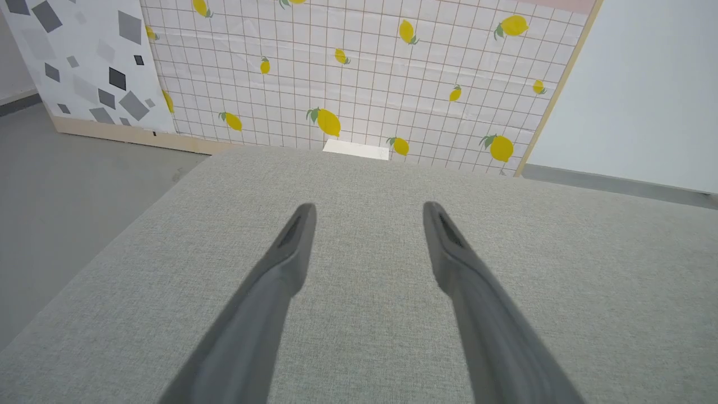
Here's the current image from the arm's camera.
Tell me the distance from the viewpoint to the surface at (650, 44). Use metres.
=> 0.847
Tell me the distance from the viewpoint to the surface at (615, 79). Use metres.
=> 0.922
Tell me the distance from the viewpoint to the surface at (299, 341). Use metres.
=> 0.207
